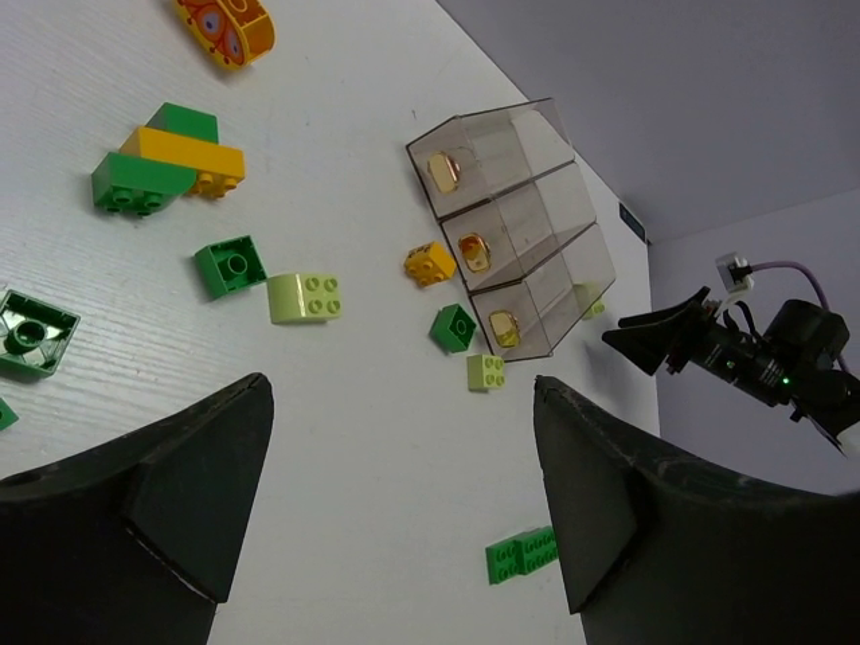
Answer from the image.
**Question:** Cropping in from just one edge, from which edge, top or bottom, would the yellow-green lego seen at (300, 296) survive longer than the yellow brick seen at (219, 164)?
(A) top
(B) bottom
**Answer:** A

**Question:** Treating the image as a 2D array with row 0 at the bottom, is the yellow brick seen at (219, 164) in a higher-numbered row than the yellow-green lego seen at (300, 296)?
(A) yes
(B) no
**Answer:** A

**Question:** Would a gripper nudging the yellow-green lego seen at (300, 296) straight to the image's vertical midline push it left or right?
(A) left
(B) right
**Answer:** B

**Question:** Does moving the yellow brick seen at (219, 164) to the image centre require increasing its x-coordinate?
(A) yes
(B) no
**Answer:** A

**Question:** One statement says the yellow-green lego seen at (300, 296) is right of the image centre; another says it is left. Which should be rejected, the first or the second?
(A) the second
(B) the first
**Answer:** B

